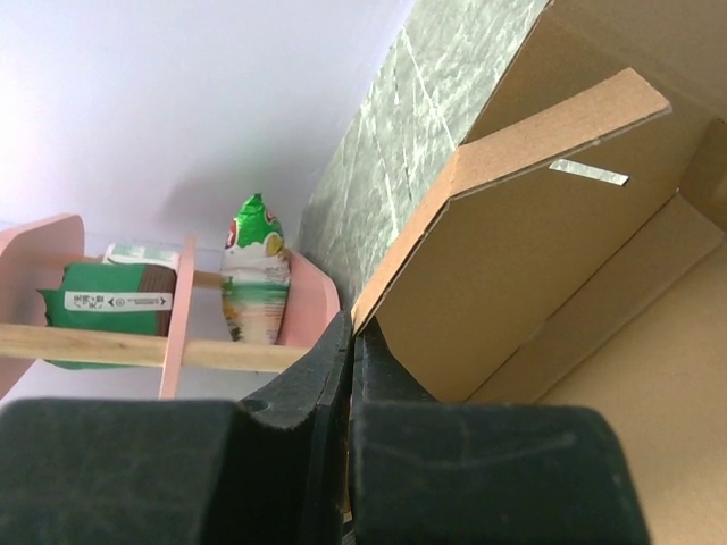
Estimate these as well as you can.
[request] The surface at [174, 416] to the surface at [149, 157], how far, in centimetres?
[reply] 77.0
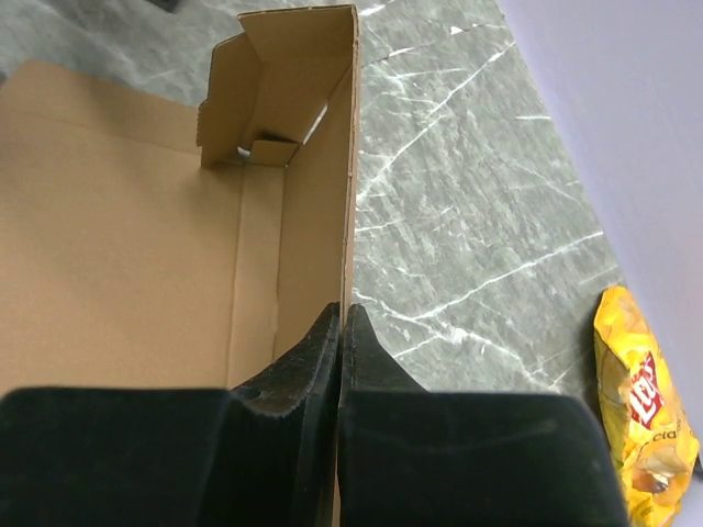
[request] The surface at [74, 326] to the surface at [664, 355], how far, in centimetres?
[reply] 62.3
